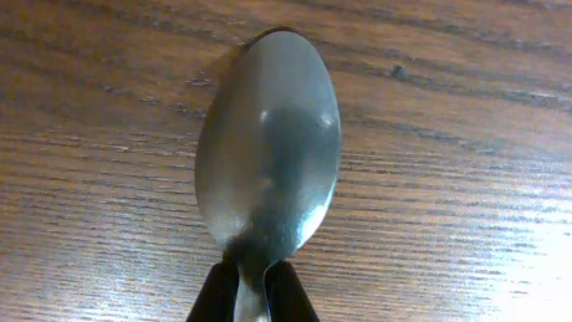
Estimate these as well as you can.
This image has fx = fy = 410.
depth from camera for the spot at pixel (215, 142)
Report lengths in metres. Looks like 0.084 m.
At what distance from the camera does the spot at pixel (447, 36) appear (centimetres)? 7.9 cm or so.
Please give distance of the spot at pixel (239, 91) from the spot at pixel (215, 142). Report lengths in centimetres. My estimate is 1.2 cm.
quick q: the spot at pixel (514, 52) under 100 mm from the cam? Yes.
